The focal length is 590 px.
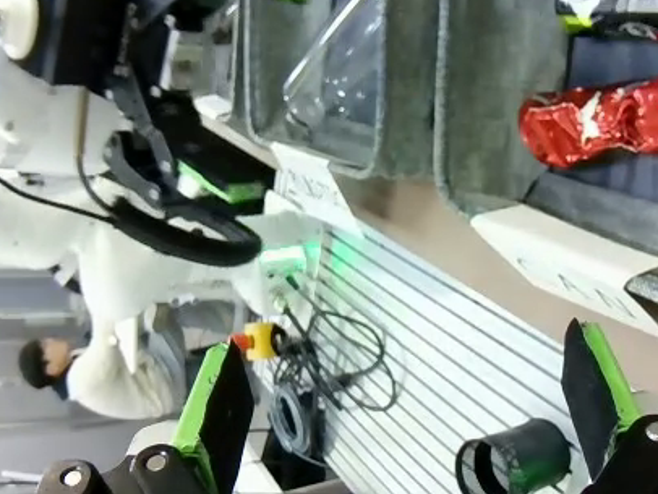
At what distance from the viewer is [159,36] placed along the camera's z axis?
0.907 ft

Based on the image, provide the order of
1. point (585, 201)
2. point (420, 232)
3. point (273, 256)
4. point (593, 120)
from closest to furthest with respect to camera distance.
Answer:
point (593, 120) → point (585, 201) → point (420, 232) → point (273, 256)

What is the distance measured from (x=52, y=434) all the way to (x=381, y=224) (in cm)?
397.5

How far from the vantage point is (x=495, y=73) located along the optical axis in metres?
0.41

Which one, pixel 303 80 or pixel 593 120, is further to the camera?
pixel 303 80

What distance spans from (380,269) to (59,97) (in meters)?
0.61

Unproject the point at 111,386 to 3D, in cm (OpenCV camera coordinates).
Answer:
(-101.8, 65.1, 258.1)

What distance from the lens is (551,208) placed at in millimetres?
415

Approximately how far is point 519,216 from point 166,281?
29.31 inches

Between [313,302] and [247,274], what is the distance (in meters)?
0.13

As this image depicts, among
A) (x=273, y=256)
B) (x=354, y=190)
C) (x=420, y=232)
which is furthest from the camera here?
(x=273, y=256)

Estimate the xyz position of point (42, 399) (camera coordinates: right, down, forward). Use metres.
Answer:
(-2.188, 1.171, 4.054)

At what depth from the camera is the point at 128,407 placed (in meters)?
2.72

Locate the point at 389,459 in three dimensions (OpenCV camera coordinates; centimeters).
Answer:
(8.9, 33.1, 87.7)

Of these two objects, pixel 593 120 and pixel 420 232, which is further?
pixel 420 232

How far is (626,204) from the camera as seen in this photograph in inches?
14.26

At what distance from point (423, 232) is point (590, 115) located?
255 mm

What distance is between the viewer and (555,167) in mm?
415

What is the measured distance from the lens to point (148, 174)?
0.31m

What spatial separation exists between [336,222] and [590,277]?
0.37 m

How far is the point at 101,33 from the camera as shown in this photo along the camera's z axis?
0.28m

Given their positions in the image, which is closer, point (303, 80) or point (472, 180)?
point (472, 180)

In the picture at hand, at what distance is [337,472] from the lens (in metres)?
1.01
